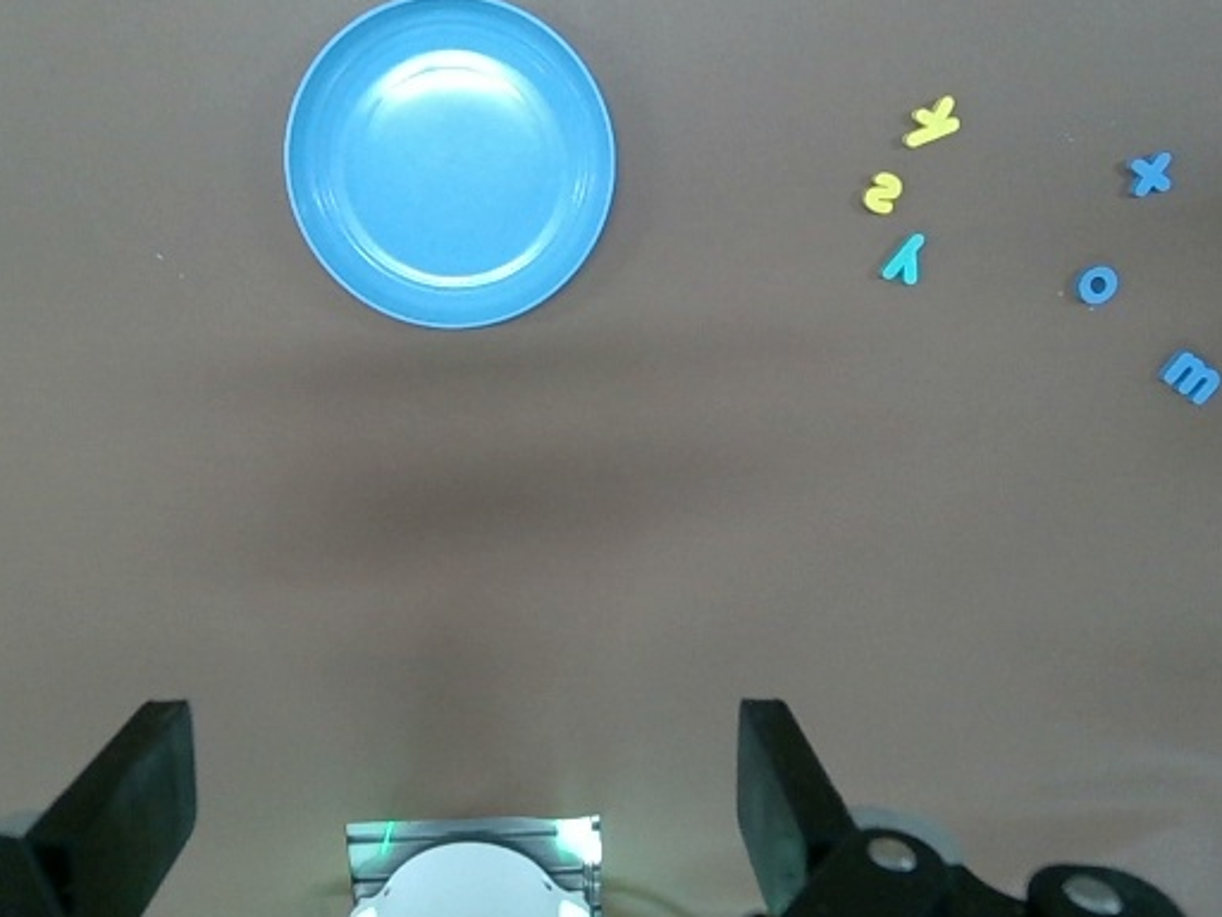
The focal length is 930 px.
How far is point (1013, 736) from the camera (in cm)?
69.6
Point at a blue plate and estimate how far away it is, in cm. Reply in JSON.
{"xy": [449, 122], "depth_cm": 56.6}
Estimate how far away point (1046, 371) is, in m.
0.62
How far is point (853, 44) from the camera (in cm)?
56.4
